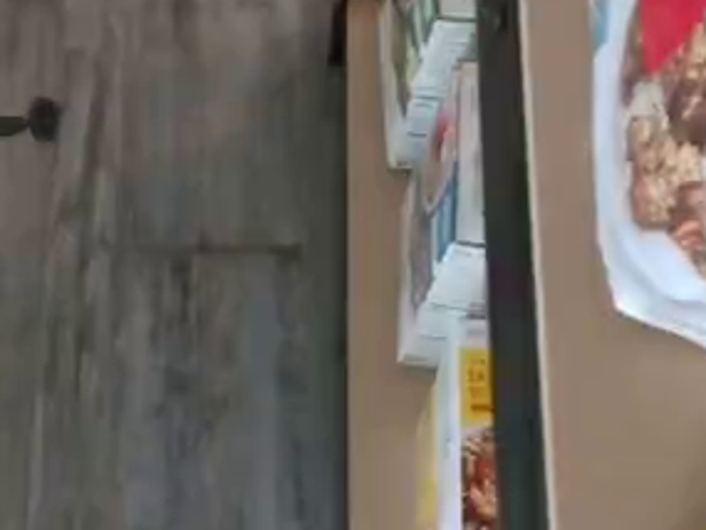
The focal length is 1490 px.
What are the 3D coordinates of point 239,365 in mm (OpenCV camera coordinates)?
(-86, 76, 1123)

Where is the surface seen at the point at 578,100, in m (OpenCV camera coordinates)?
(0.059, -0.043, 0.395)

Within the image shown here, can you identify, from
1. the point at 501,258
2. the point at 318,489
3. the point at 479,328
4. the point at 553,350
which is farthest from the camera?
the point at 318,489

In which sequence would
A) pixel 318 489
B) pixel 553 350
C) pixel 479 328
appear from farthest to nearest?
pixel 318 489 → pixel 479 328 → pixel 553 350

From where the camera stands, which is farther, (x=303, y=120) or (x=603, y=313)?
(x=303, y=120)

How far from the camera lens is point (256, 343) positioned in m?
1.132

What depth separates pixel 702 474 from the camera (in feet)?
1.161

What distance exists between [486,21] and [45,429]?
716 millimetres

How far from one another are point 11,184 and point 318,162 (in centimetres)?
24.4

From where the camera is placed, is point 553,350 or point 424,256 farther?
point 424,256

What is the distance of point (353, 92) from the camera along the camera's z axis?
1.156 metres

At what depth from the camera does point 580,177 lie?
0.385 metres

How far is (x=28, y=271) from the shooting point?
1.144 m

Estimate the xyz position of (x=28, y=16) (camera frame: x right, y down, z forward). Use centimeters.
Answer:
(-26.9, -20.5, 124.5)

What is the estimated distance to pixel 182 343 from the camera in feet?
3.698

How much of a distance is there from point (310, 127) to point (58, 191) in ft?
0.687

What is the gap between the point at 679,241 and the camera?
33.7 cm

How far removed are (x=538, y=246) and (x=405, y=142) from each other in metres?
0.687

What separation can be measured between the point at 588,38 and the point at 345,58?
0.778 m

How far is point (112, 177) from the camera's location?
118.4cm

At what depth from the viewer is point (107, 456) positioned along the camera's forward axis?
1083 millimetres

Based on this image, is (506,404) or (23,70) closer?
(506,404)

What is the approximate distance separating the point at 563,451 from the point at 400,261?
72.4 cm
